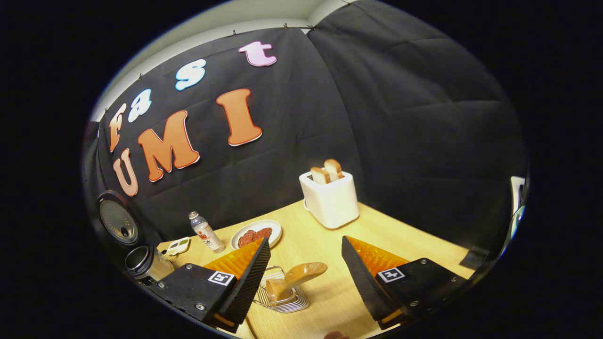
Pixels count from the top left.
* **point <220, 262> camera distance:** 0.082 metres
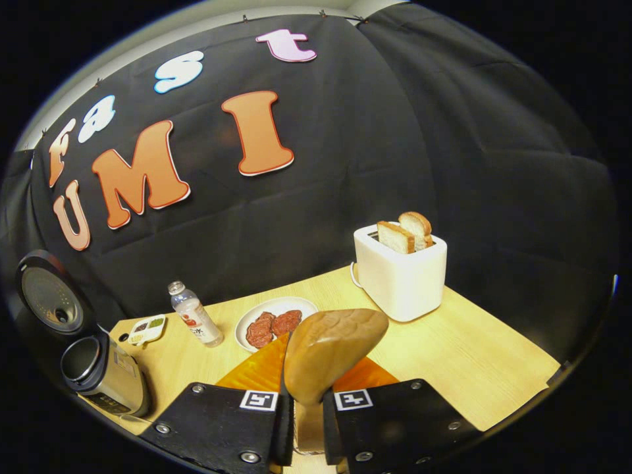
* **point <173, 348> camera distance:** 0.384 metres
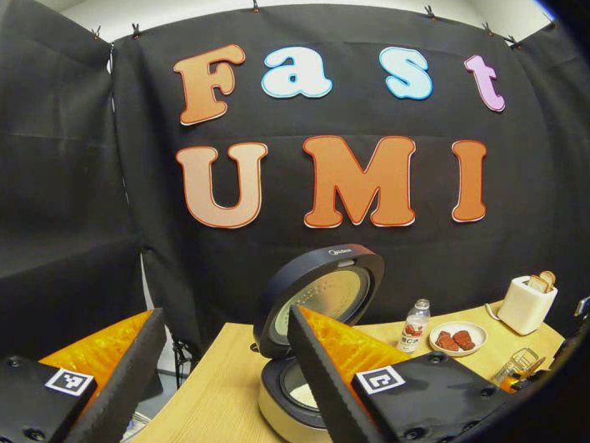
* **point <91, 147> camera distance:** 0.657 metres
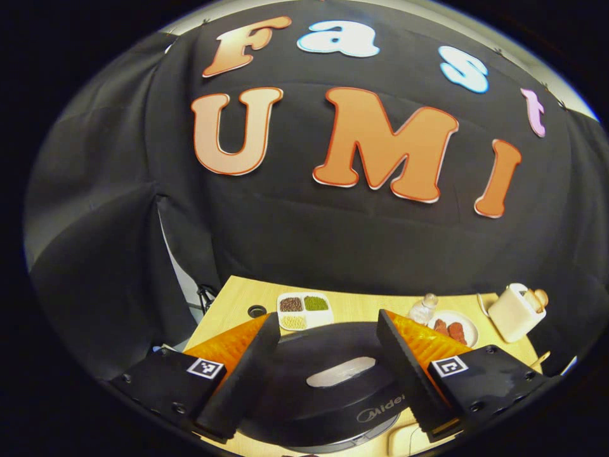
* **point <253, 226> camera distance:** 0.634 metres
